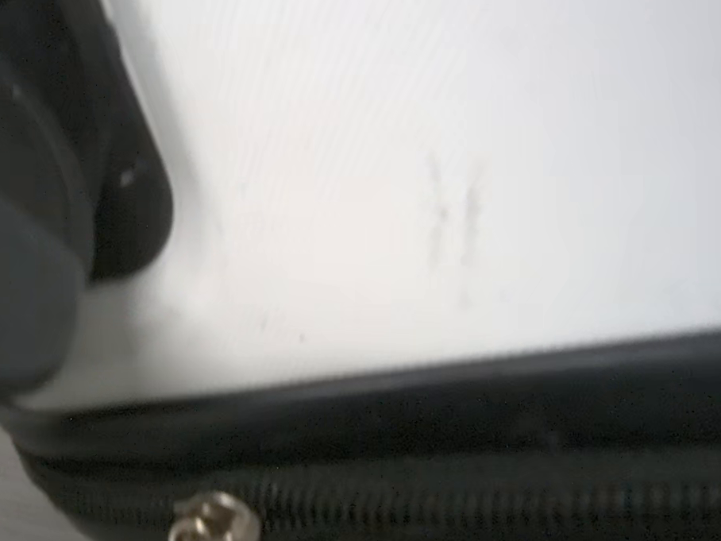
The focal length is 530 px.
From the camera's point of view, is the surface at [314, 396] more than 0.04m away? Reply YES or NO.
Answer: YES.
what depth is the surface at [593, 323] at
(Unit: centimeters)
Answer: The camera is 6.9cm from the surface at [593, 323].
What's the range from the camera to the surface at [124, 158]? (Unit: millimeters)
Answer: 66mm, roughly.
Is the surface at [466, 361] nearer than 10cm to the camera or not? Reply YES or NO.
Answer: YES.
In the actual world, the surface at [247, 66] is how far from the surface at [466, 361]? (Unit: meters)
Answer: About 0.043m apart.
